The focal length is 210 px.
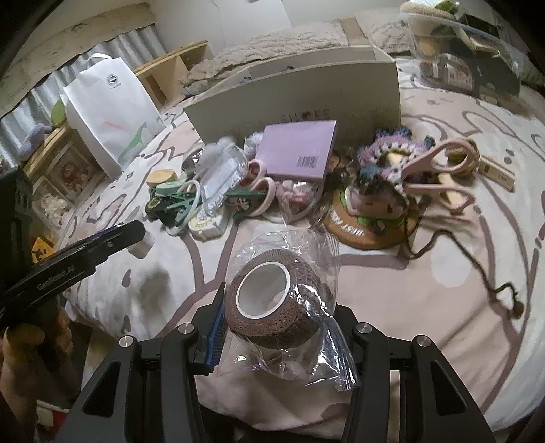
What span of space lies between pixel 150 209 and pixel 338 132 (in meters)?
0.303

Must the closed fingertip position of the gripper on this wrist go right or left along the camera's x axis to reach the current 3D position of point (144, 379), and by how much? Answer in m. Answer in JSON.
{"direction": "left", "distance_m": 0.051}

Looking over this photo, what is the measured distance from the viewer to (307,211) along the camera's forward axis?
0.203 meters

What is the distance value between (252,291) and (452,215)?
0.627 ft

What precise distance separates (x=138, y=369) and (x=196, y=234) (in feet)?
0.645

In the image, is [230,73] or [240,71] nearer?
[240,71]

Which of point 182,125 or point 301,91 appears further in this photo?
point 182,125

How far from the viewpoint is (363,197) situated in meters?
0.168

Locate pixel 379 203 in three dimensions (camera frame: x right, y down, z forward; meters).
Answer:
(0.089, -0.026, 0.161)

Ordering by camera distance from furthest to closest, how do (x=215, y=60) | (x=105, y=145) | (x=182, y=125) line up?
(x=215, y=60) → (x=182, y=125) → (x=105, y=145)

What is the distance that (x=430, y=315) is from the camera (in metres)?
0.107

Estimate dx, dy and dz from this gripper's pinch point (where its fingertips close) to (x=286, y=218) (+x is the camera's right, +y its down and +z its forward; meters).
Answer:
(0.011, -0.053, 0.079)

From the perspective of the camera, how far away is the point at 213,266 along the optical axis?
20.4 cm

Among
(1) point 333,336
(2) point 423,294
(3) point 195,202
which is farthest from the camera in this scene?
(3) point 195,202

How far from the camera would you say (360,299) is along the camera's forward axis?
137 mm

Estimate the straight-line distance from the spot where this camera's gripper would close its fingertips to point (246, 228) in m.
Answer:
0.109

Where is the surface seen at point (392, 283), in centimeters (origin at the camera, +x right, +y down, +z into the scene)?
(8.7, 3.6, 13.5)

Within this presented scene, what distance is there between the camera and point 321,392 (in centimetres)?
10.5

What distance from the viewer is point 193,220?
0.246 m

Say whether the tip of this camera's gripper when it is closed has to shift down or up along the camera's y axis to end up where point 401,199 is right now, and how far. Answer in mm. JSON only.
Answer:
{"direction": "up", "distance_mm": 60}

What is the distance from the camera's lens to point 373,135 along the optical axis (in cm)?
22.4

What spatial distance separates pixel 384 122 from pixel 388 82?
0.054 m

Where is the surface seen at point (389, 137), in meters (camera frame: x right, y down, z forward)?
(0.124, -0.104, 0.185)

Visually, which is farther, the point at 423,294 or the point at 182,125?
the point at 182,125

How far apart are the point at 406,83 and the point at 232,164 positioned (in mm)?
501

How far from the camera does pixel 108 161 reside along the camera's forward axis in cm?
46.4

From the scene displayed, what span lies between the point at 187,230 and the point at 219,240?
61 mm
